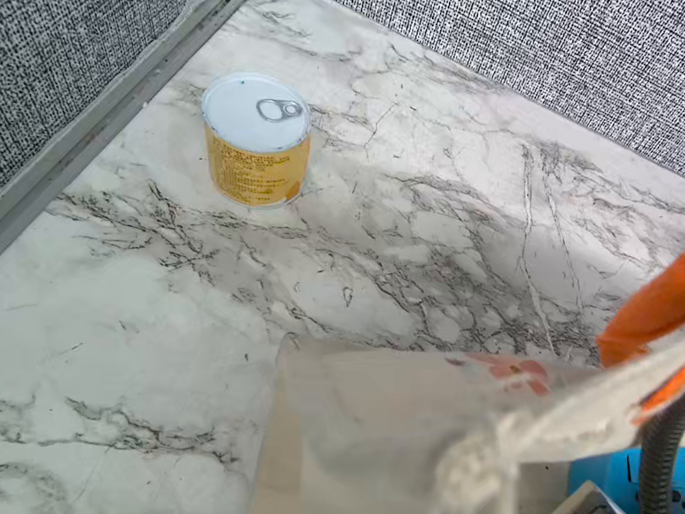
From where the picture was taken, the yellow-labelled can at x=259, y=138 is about 35 cm away.
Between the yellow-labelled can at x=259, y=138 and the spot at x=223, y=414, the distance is 18 cm.
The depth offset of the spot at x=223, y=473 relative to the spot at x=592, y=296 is -11 cm.
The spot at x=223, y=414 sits 31 cm from the camera.
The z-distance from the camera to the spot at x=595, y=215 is 46 cm.
